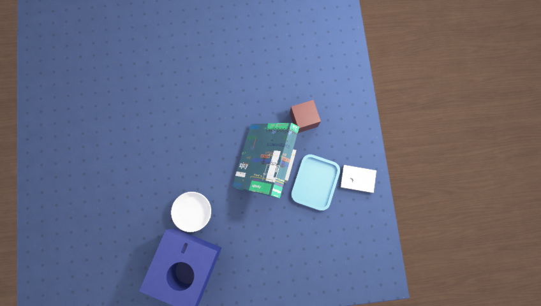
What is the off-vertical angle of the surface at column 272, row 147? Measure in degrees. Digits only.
41
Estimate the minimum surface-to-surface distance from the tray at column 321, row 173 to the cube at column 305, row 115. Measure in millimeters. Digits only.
54
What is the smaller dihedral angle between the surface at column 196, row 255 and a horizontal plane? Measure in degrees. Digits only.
0
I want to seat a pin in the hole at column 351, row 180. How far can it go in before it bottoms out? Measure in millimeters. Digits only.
8
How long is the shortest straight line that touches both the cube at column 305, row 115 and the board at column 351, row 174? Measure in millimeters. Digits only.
102
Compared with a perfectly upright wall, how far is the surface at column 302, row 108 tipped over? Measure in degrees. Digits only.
90
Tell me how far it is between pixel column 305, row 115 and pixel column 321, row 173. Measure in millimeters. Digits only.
133
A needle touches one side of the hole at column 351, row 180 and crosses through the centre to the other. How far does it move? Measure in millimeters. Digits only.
10
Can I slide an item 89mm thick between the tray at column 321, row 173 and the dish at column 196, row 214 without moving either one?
yes
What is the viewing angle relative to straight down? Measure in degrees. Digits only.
10
